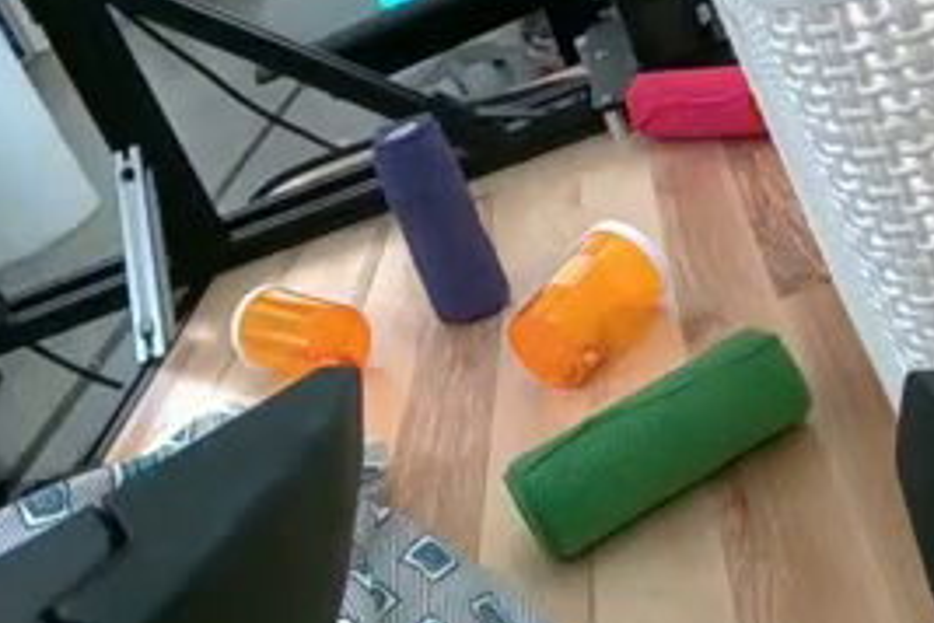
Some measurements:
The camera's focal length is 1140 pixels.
Q: The green roll @ 638,456 stays where it is. Does the red bandage roll @ 683,103 need to move up or down in the image to get there?
A: down
Q: Going by the image alone, is the red bandage roll @ 683,103 on the right or the left of the purple roll @ 421,173?
A: right
Q: To get the red bandage roll @ 683,103 over to the green roll @ 638,456, would it have to move closer to the camera or farther from the camera?
A: closer
Q: Would the green roll @ 638,456 be too wide for fingers opened to 1.9 centimetres? True or false?
A: true
